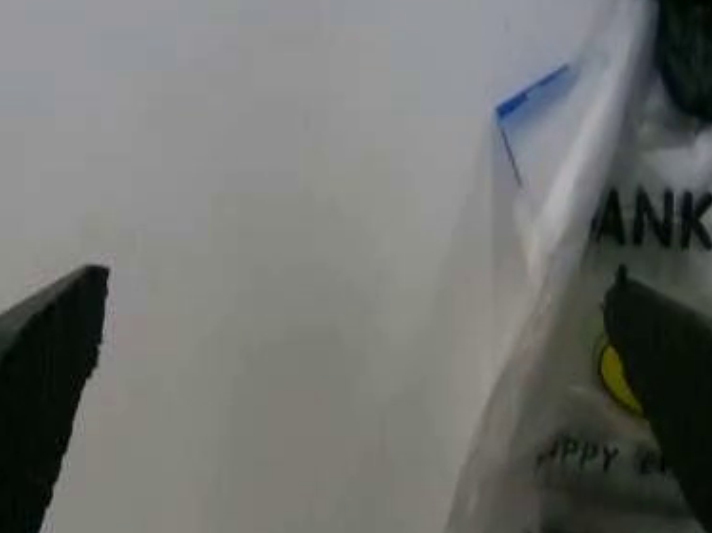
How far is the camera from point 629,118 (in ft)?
1.47

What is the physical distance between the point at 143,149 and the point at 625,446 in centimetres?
40.9

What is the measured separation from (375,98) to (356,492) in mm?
243

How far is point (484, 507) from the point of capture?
1.577 ft

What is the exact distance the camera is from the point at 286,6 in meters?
0.46

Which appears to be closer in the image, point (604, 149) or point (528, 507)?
point (604, 149)

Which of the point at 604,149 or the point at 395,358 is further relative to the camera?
the point at 395,358

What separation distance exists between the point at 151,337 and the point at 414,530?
0.829ft

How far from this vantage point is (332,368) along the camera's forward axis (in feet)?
1.67

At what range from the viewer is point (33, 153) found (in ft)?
1.55

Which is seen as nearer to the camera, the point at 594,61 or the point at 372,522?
the point at 594,61

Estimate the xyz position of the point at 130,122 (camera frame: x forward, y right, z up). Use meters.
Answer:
(0.473, -0.177, 0.084)

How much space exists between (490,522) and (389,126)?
0.792ft

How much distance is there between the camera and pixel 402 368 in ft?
1.67

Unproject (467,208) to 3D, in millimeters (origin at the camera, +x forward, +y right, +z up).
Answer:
(491, 84, 33)

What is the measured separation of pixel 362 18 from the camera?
46.7cm

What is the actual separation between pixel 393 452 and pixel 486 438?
0.315 feet

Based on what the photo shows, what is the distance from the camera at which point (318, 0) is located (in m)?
0.47

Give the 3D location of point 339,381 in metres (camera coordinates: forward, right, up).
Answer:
(0.509, -0.014, -0.071)

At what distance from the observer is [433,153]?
0.48 metres

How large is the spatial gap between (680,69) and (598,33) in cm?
5.8
